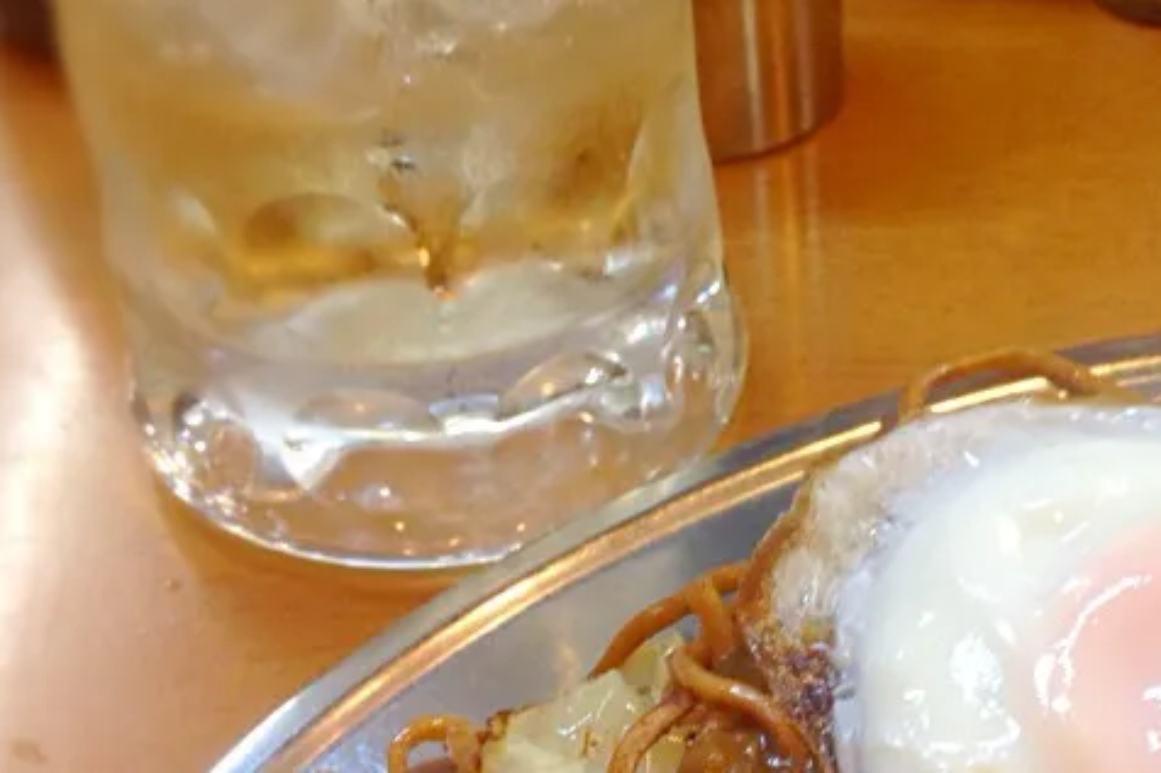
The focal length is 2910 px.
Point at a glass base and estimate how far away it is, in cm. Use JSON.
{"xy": [440, 435], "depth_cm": 35.0}
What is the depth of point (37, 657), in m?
0.35
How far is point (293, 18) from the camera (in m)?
0.32
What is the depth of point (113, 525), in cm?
37.0
